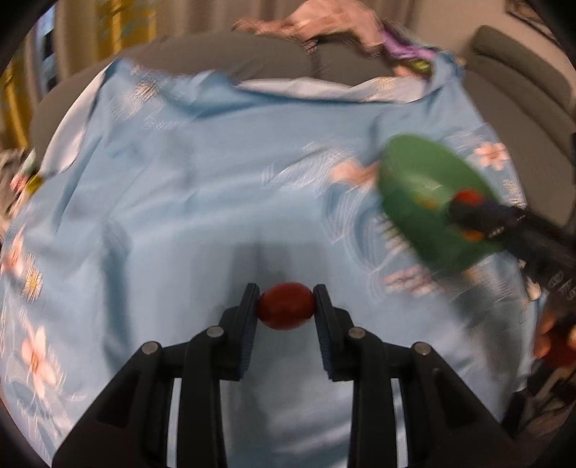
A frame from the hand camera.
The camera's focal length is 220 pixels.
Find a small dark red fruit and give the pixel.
(286, 306)
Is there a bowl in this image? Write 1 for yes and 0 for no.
1
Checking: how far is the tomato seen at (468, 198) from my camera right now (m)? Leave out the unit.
0.106
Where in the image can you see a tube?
Not in the image.
